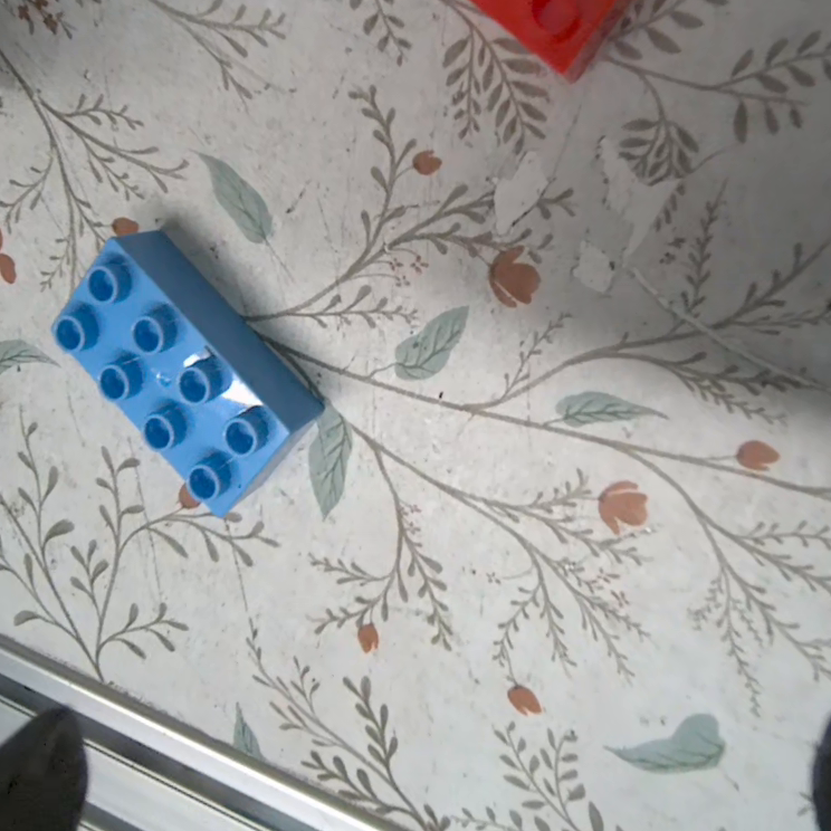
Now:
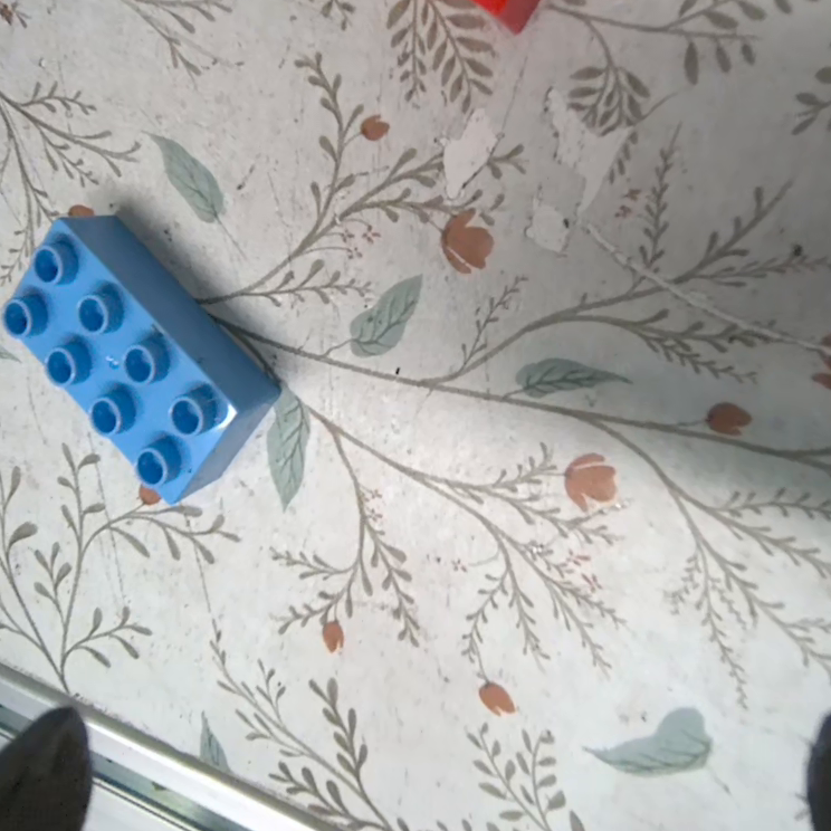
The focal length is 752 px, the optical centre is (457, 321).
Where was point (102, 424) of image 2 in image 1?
[153, 439]
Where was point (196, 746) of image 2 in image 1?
[229, 734]
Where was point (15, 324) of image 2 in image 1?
[66, 340]
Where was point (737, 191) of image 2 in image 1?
[778, 246]
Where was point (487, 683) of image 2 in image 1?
[515, 685]
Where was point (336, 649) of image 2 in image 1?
[371, 650]
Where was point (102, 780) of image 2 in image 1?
[134, 762]
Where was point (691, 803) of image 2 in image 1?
[703, 798]
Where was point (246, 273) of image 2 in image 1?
[293, 293]
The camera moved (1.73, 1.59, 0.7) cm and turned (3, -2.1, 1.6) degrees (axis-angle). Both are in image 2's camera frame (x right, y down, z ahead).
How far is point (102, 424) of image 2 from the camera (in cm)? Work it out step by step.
Same point in image 1: (153, 439)
Lens distortion: small
With the camera's turn undone = (153, 439) rotated by (-3, 2.1, -1.6) degrees = (186, 486)
Shift in x = 186 − 102 = 84 px
Pixels from centre = 186 − 457 = -271 px
Depth = (focal length × move right − pixels from centre × move ahead) ÷ shift = (752 × 1.73 − (-271) × 0.7) ÷ 84 = (1300.96 − (-189.7)) ÷ 84 = 1490.66 ÷ 84 = 17.7 cm
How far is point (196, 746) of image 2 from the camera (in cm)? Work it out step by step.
Same point in image 1: (229, 734)
Lens distortion: small, but non-square pixels can throw off triangulation
Depth ≈ 21.2 cm
